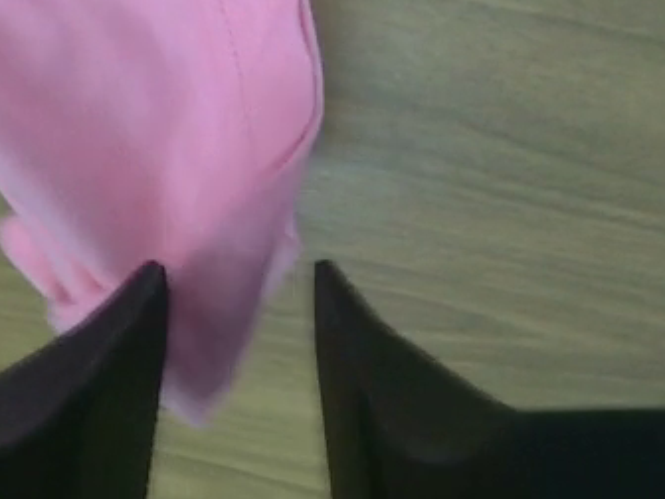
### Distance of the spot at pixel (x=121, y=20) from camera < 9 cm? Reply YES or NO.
NO

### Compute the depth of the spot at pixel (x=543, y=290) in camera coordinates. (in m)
roughly 0.228 m

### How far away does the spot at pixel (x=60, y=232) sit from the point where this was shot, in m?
roughly 0.176 m

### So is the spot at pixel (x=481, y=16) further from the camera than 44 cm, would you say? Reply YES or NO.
NO

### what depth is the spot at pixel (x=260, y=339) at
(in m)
roughly 0.227 m

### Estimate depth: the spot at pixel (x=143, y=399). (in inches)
roughly 4.9 in

